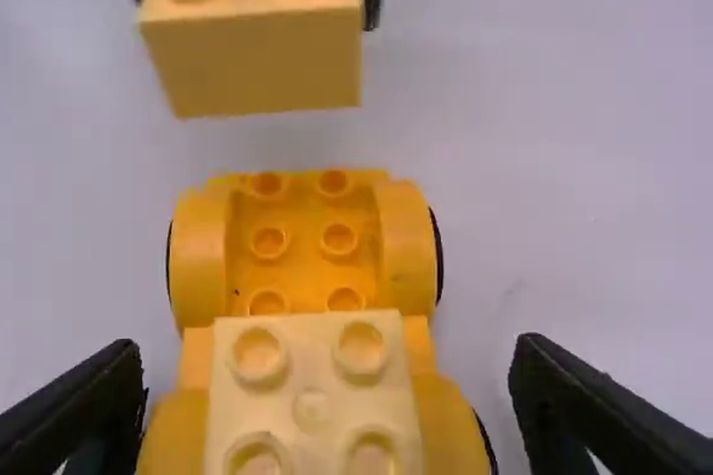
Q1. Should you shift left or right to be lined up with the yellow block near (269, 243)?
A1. left

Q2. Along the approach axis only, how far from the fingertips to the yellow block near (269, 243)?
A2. approximately 24 mm

